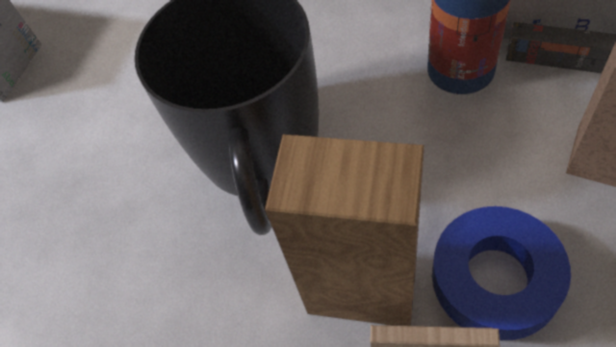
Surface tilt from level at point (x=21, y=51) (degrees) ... 90
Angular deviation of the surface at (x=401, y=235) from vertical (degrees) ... 0
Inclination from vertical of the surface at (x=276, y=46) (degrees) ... 4
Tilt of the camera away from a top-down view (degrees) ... 32
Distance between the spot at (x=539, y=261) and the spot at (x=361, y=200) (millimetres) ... 134
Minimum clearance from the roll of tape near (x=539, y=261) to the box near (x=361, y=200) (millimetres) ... 9
